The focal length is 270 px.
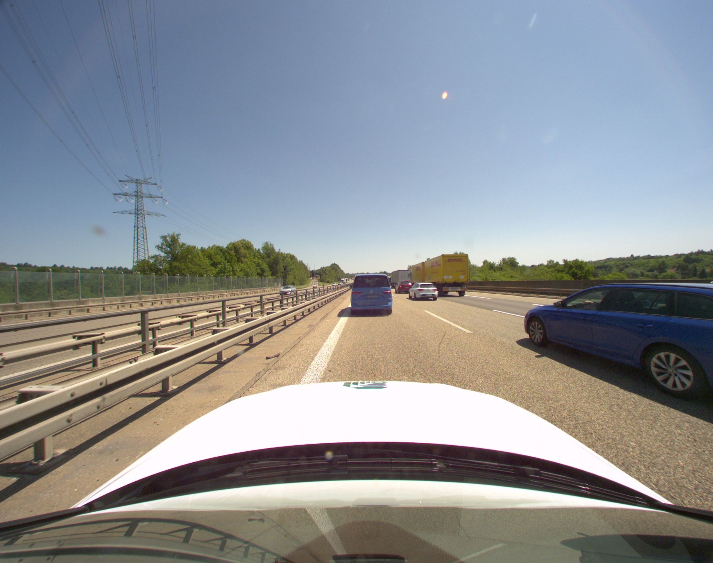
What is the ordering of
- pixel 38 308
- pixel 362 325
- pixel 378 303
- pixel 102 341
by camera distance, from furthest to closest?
pixel 38 308
pixel 378 303
pixel 362 325
pixel 102 341

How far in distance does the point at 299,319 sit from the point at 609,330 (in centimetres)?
862

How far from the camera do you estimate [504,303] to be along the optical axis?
682 inches

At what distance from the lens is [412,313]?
1223 centimetres

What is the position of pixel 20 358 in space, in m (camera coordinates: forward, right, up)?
(3.88, -4.96, -1.13)

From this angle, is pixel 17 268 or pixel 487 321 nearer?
pixel 487 321

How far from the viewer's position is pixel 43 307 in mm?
19909

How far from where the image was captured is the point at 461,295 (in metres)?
26.4

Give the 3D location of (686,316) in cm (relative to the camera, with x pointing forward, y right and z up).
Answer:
(338, 411, -45)

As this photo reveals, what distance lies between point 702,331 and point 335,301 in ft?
56.2

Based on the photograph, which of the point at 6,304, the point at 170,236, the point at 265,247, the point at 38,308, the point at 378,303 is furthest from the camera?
the point at 265,247

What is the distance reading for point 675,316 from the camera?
11.4 ft

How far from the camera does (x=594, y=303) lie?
16.3 ft

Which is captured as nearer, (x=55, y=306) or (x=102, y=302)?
(x=55, y=306)

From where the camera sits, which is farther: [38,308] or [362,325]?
[38,308]

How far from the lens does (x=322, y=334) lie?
752 centimetres

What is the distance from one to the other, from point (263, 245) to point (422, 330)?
78.9 meters

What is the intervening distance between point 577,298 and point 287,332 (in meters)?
6.80

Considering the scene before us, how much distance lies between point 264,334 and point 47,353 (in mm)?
3790

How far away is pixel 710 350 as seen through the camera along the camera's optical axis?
10.00 ft

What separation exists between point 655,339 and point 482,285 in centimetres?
3616

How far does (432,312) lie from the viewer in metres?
12.8

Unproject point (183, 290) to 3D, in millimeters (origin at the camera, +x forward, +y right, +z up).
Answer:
(36173, -24071, -1378)
